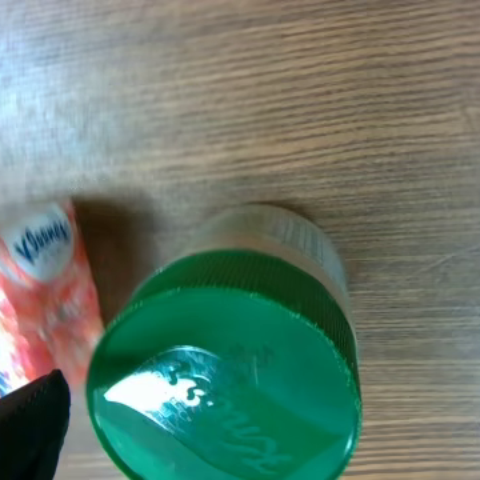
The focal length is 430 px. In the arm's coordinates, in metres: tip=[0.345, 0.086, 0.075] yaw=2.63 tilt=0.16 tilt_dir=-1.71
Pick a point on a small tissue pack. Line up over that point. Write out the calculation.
Small tissue pack: at (7, 314)
Going straight down, the gripper lands at: (276, 395)
Error right in the image ≈ -0.088 m
Error up in the image ≈ -0.001 m
Image right, in the arm's axes = (cos(yaw), sin(yaw)) = (cos(2.63), sin(2.63)) = (-0.872, 0.490)
Image up, in the arm's axes = (-sin(yaw), cos(yaw)) = (-0.490, -0.872)
Move = error right × image right + error up × image up = -0.088 × (-0.872, 0.490) + (-0.001) × (-0.490, -0.872) = (0.077, -0.042) m
Goal = tip + move = (0.345, 0.086) + (0.077, -0.042) = (0.422, 0.044) m
Length of the move = √(0.077² + (-0.042)²) = 0.088 m
Lined up before the move (within 0.02 m)? 0.088 ≥ 0.02, so no
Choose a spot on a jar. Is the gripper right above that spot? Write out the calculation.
Jar: at (226, 360)
Going straight down, the gripper lands at: (276, 395)
Error right in the image ≈ -0.011 m
Error up in the image ≈ 0.009 m
Image right, in the arm's axes = (cos(yaw), sin(yaw)) = (cos(2.63), sin(2.63)) = (-0.872, 0.490)
Image up, in the arm's axes = (-sin(yaw), cos(yaw)) = (-0.490, -0.872)
Move = error right × image right + error up × image up = -0.011 × (-0.872, 0.490) + 0.009 × (-0.490, -0.872) = (0.005, -0.013) m
Goal = tip + move = (0.345, 0.086) + (0.005, -0.013) = (0.350, 0.073) m
Length of the move = √(0.005² + (-0.013)²) = 0.014 m
Lined up (within 0.02 m)? 0.014 < 0.02, so yes
